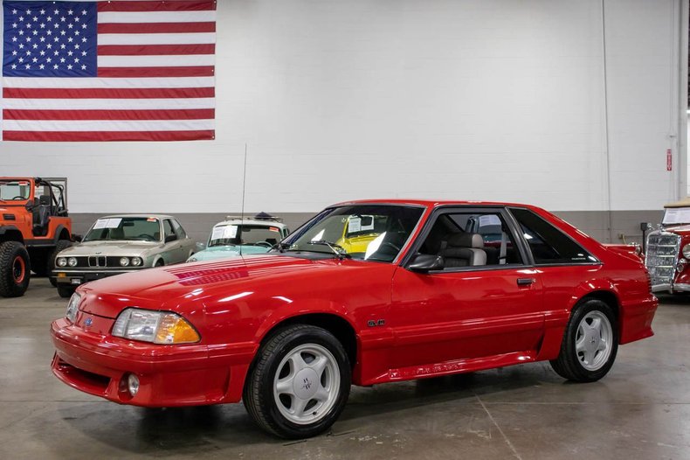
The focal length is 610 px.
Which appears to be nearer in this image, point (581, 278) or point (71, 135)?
point (581, 278)

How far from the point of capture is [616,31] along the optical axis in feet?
46.3

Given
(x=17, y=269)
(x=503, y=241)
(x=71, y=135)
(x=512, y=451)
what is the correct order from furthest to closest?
(x=71, y=135), (x=17, y=269), (x=503, y=241), (x=512, y=451)

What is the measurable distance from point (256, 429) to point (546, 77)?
1261 centimetres

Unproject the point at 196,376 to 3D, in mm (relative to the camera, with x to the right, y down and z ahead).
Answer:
(-724, 715, 3000)

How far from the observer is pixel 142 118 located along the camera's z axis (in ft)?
45.0

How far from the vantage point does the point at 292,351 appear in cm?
323

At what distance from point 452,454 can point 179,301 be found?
158cm

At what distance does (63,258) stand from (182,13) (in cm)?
692

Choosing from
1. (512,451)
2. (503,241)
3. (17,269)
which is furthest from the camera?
(17,269)

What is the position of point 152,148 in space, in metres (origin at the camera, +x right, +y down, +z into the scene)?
(-4.33, -1.84, 13.79)

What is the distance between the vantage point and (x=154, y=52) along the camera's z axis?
13664mm

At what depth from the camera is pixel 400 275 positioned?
362 cm

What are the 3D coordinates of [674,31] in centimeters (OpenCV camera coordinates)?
(759, -458, 1413)

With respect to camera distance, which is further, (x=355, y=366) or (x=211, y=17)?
(x=211, y=17)

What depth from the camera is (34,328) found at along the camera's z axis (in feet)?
23.0

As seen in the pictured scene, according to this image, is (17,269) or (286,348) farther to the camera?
(17,269)

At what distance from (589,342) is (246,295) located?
2.72 m

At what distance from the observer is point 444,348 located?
3.76 meters

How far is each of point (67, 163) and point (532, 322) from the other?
12.5 m

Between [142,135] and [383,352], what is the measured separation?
456 inches

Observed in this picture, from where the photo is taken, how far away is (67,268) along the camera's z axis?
917 centimetres

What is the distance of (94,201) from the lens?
13859 millimetres
